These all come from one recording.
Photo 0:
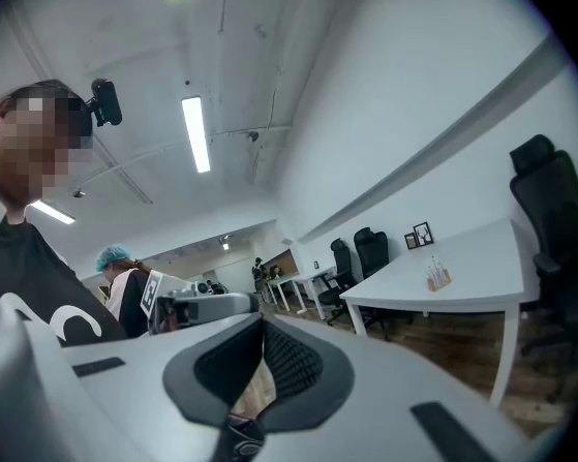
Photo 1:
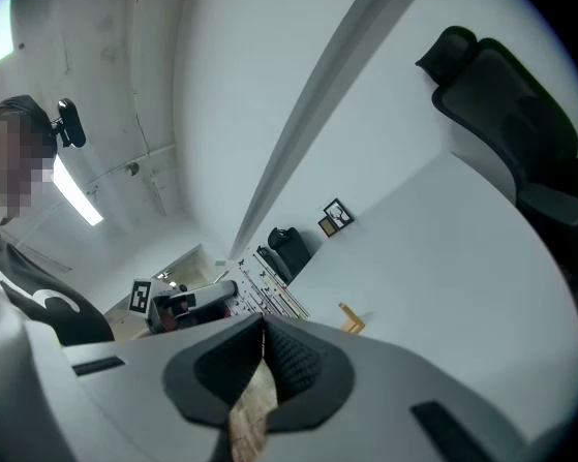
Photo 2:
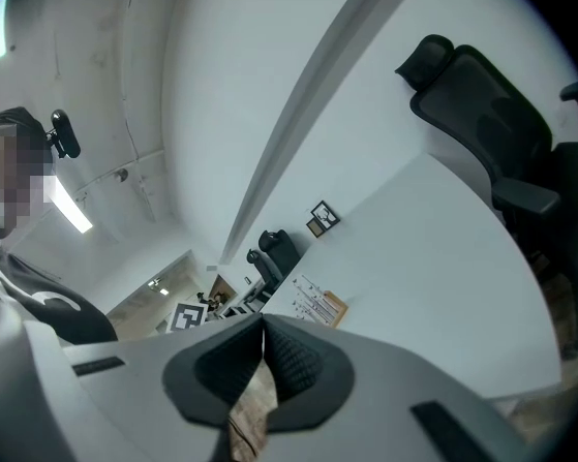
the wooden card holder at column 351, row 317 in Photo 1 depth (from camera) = 0.27 metres
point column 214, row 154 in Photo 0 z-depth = 2.34 metres
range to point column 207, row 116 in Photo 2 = 1.05 metres
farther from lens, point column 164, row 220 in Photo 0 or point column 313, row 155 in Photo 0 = Point column 164, row 220 in Photo 0
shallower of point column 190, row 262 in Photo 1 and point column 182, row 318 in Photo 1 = Point column 182, row 318 in Photo 1
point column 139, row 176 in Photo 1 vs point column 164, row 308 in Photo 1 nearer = Point column 164, row 308 in Photo 1
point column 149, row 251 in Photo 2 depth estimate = 2.26 metres
